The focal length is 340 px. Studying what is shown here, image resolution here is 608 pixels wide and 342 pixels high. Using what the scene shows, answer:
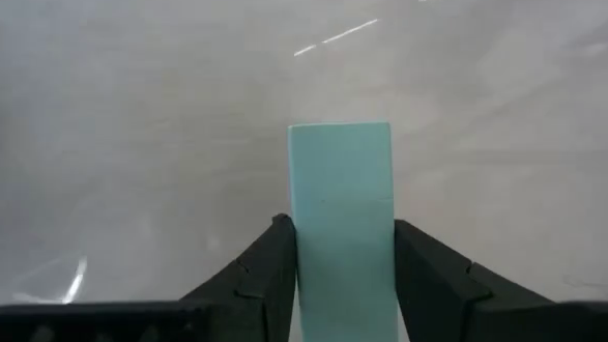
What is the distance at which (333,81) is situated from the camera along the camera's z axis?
0.160 meters

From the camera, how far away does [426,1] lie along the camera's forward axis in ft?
0.539

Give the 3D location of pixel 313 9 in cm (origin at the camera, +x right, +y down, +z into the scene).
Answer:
(0.4, -7.5, 15.7)

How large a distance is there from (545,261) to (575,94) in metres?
0.094

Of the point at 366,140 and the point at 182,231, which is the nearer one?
the point at 366,140

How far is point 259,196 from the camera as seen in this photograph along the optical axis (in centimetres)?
15.9

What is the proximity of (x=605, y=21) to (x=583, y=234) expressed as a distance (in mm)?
119

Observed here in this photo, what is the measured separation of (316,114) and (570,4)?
0.498 feet

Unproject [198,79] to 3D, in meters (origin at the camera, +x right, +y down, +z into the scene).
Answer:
(-0.047, -0.041, 0.152)

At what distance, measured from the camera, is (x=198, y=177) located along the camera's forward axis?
15.4 cm

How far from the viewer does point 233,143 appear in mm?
156

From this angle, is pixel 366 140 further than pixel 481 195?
No

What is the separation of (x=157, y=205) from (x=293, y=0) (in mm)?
113

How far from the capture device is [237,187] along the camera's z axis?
0.157 metres

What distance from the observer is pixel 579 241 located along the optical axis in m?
0.185

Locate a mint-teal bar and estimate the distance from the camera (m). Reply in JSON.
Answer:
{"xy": [341, 228], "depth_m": 0.096}

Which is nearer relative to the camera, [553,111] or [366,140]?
[366,140]

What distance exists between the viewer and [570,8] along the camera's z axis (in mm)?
175
